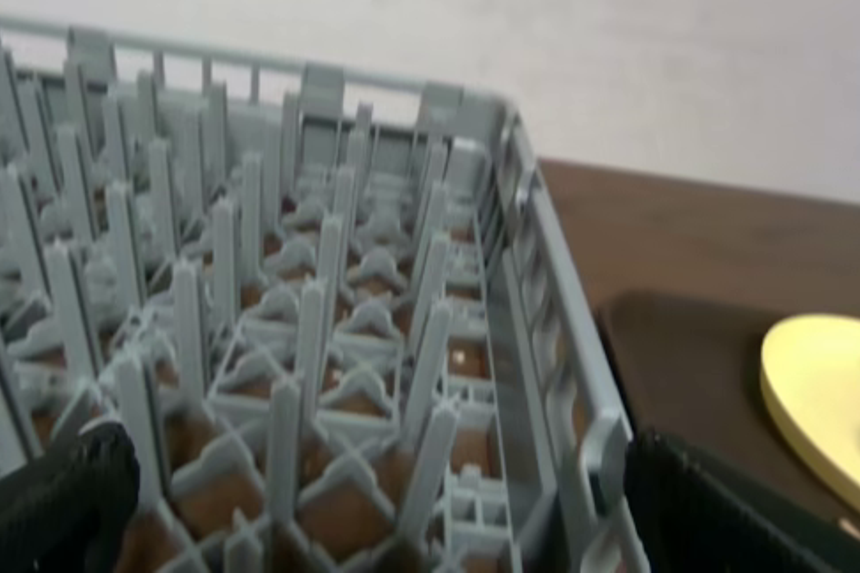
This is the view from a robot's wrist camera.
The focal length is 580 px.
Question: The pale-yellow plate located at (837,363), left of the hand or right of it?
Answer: right

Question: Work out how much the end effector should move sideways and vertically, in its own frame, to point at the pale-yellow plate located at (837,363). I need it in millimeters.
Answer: Shift 301 mm right and 154 mm down.

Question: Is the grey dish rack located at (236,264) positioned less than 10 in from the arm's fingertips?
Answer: yes

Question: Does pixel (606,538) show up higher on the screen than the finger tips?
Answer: No.

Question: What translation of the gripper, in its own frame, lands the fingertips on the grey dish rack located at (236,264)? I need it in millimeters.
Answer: It's 73 mm left, 64 mm down and 197 mm forward in the gripper's frame.

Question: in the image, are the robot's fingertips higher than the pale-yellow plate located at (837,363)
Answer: No.

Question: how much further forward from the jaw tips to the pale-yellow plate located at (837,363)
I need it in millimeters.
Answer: It's 232 mm.

